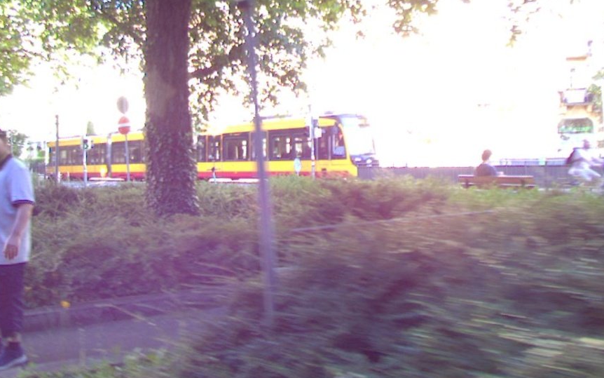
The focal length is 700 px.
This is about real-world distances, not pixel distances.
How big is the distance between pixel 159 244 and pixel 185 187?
3.20 meters

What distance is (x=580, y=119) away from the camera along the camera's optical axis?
5464 cm

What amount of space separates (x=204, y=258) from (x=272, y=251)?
2.25 ft

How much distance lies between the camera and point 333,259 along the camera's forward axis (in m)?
7.25

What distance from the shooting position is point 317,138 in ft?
105

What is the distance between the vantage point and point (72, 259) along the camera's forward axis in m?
6.77

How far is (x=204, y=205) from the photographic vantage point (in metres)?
10.5

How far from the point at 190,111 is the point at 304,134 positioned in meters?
22.1

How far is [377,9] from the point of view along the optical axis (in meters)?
14.4

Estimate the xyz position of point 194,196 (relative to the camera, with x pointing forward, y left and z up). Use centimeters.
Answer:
(1015, 158, -10)

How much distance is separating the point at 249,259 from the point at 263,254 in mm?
500

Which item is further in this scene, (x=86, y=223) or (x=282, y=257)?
(x=86, y=223)

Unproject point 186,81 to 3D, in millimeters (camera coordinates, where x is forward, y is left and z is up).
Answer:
(10109, 1701, 1522)

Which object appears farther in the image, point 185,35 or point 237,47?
point 237,47

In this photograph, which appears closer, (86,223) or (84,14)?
(86,223)

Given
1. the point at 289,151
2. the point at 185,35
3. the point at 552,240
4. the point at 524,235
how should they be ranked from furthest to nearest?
the point at 289,151
the point at 185,35
the point at 524,235
the point at 552,240

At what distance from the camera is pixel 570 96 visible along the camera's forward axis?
5285 centimetres

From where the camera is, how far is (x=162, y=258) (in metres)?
6.54

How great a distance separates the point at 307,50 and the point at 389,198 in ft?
38.5

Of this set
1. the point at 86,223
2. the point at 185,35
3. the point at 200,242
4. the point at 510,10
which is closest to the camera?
the point at 200,242

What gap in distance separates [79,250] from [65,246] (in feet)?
0.50

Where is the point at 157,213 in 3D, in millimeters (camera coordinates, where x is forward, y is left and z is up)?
(9429, 1963, -321)

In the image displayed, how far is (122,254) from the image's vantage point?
658 cm
